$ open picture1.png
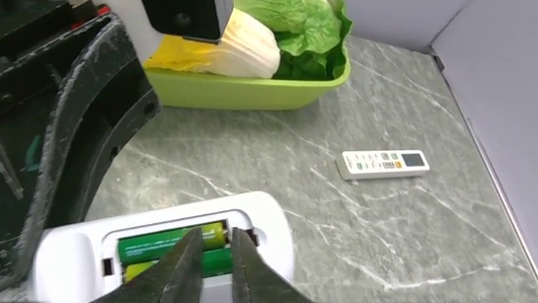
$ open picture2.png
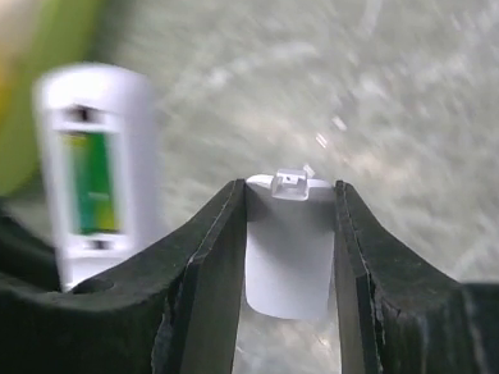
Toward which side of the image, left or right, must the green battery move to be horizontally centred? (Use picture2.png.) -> Right
